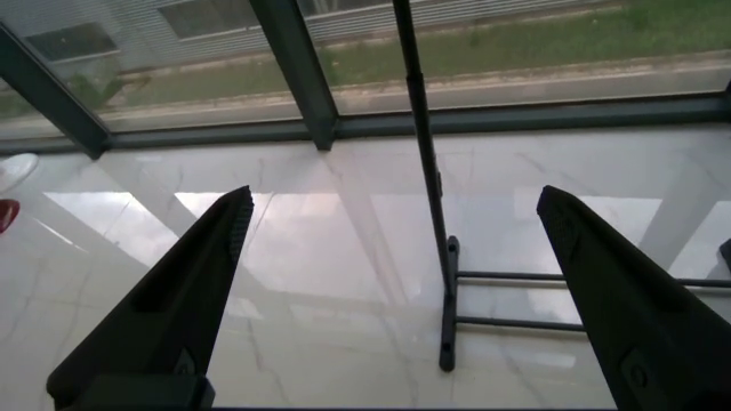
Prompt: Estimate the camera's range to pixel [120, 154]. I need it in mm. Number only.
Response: 1674

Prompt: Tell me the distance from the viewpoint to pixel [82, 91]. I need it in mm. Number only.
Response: 1525

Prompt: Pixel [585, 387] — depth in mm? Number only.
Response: 781

